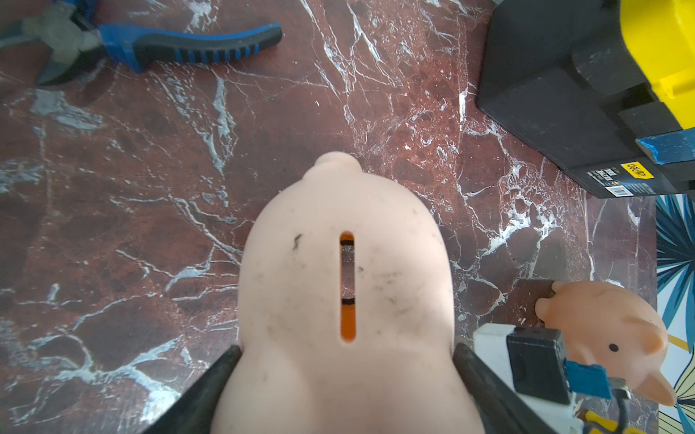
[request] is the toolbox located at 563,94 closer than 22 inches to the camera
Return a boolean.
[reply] true
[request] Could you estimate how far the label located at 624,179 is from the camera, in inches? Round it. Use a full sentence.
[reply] In camera coordinates, the label located at 624,179 has a depth of 14 inches.
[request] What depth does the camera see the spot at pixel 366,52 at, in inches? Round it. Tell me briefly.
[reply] The depth of the spot at pixel 366,52 is 9 inches.
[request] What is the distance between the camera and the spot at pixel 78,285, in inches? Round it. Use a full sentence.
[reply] Seen from the camera, the spot at pixel 78,285 lies at a depth of 6 inches.
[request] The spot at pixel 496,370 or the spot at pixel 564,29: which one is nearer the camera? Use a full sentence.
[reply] Of the spot at pixel 496,370 and the spot at pixel 564,29, the shallower in depth is the spot at pixel 496,370.
